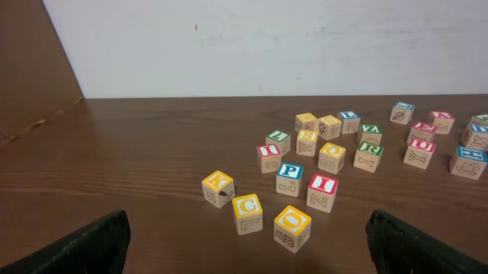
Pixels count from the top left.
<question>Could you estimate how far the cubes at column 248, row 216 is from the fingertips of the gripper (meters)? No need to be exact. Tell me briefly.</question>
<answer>0.18 metres from the fingertips.</answer>
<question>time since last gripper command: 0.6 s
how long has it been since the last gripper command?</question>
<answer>it's been 0.6 seconds.</answer>
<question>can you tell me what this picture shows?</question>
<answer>a bunch of small colorful letter blocks scattered on a dark brown wooden surface with a pale wall behind, and dark gripper fingers at the bottom corners.</answer>
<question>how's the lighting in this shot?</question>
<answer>a bit dim but clear enough</answer>
